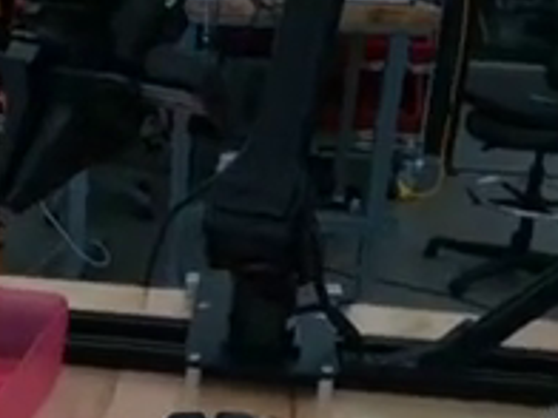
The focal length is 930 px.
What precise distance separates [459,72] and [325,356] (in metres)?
3.413

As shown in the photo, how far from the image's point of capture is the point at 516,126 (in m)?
3.366

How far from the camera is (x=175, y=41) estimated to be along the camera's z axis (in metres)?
0.503

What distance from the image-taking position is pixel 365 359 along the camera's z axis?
0.765 m

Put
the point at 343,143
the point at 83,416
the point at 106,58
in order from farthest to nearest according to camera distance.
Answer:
the point at 343,143 → the point at 83,416 → the point at 106,58

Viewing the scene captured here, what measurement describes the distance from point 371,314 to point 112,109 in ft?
1.645

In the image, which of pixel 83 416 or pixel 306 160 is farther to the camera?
pixel 306 160

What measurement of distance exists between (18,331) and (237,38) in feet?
5.500

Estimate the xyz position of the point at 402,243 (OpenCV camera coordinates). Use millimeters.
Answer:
(458, 137, 3618)

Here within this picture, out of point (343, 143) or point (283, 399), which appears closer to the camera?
point (283, 399)

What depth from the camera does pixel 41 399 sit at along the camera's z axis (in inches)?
26.69

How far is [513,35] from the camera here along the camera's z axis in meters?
5.192

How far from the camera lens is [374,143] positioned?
339.7cm

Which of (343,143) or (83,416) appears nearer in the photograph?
(83,416)

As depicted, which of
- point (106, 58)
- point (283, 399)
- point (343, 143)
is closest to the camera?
point (106, 58)

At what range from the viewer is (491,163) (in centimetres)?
409.7

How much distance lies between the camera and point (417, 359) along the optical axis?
0.762m

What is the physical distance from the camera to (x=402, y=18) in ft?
8.785

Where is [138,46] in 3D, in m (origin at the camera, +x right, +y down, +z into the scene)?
(-0.073, -0.082, 0.476)

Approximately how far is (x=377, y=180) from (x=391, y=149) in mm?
120

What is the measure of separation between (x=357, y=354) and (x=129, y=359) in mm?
190

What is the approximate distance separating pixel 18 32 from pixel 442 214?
11.432ft

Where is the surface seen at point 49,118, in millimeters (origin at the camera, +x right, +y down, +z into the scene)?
(-121, -48, 480)
